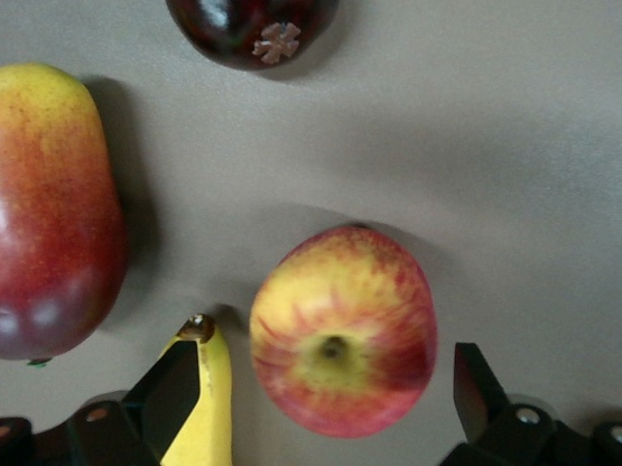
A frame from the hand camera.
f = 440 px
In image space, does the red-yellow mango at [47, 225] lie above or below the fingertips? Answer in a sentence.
The red-yellow mango at [47, 225] appears above the fingertips in the frame.
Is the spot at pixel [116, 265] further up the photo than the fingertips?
Yes.
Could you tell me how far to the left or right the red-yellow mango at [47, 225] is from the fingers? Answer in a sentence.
In the left-right direction, the red-yellow mango at [47, 225] is displaced from the claw by 100 millimeters left.
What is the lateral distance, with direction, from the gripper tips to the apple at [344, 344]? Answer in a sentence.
Compared with the fingertips, the apple at [344, 344] sits off to the side by 8 millimeters right.
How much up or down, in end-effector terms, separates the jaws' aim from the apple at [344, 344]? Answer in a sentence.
The TCP, moving up or down in the tool frame to center on the apple at [344, 344], needs to go 17 millimeters up.
